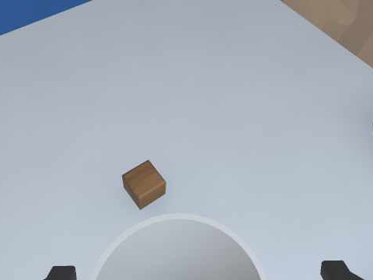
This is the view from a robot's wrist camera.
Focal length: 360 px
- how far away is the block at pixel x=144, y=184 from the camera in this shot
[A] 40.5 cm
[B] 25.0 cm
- [B] 25.0 cm
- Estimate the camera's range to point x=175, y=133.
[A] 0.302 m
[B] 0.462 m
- [A] 0.302 m
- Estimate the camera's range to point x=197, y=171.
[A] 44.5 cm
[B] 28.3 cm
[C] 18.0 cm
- [B] 28.3 cm
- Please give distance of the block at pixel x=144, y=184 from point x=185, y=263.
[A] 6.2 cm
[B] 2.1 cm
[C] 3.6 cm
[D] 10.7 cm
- [A] 6.2 cm
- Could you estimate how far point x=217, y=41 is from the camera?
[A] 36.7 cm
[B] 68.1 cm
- [A] 36.7 cm
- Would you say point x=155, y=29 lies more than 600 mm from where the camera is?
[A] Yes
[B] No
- [B] No
